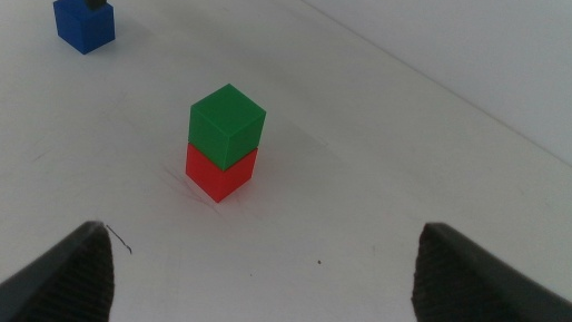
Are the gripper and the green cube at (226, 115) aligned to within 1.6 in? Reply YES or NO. NO
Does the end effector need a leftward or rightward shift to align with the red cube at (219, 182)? left
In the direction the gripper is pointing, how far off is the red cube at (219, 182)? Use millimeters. 337
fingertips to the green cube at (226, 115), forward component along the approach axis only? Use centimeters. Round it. 33
